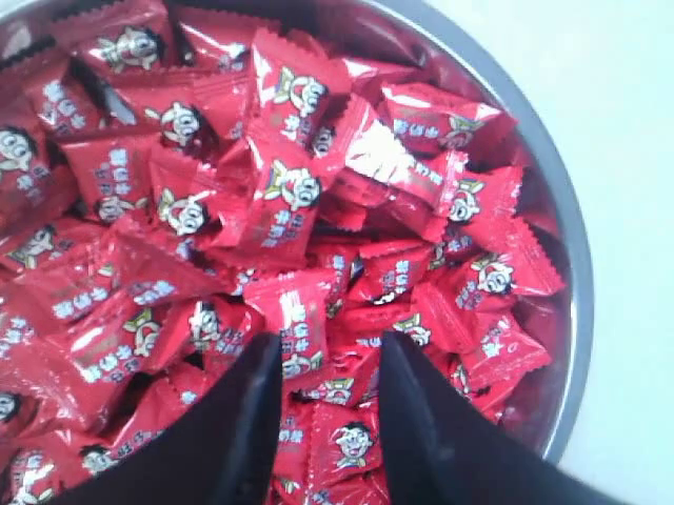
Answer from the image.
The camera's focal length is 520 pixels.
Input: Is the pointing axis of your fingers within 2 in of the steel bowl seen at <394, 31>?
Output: Nope.
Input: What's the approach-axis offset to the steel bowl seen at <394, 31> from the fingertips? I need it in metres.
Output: 0.061 m more.
